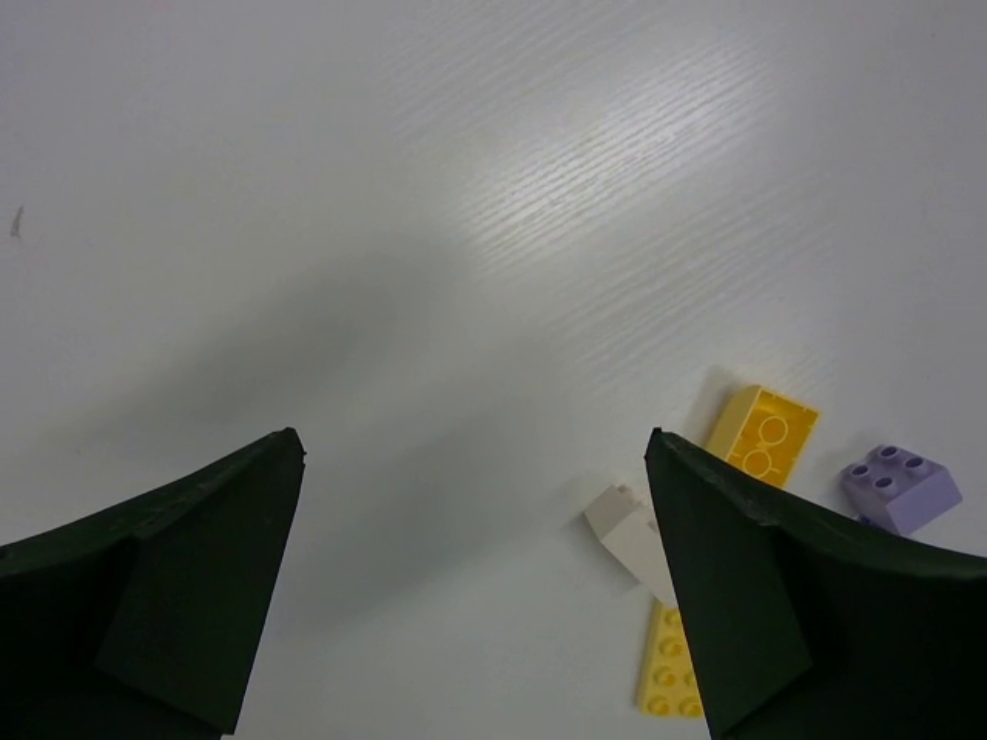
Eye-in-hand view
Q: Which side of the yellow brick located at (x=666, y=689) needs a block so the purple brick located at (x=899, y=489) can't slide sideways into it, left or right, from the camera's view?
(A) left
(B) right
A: B
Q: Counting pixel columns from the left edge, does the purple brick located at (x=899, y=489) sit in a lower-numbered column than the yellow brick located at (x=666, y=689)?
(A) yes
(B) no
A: B
